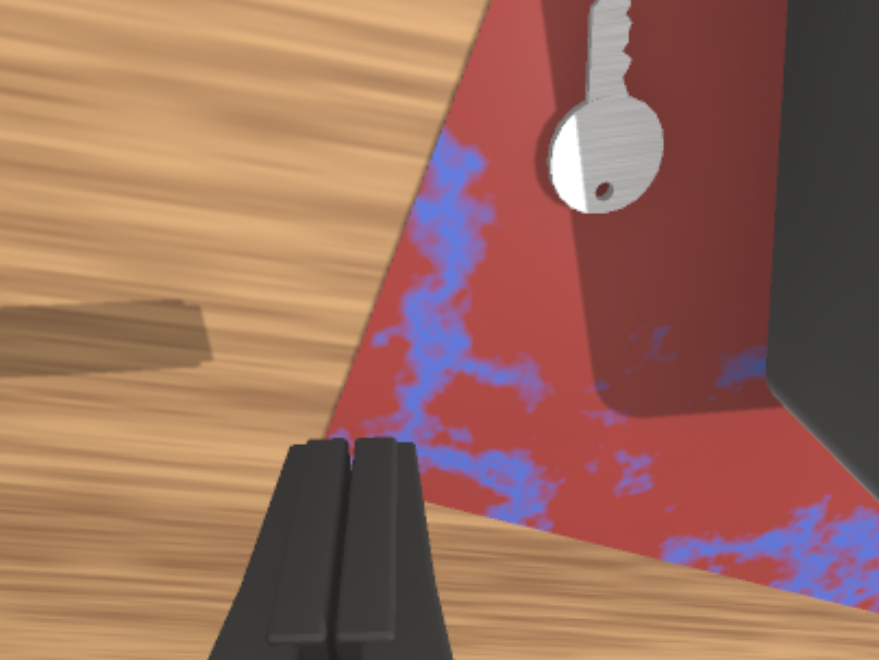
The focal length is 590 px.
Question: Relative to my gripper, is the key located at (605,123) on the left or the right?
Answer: right

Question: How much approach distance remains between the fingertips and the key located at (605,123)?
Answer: 2.1 inches

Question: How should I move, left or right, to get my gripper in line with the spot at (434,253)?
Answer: right

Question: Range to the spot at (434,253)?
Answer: 5.4 inches

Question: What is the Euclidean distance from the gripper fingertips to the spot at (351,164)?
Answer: 2.7 inches

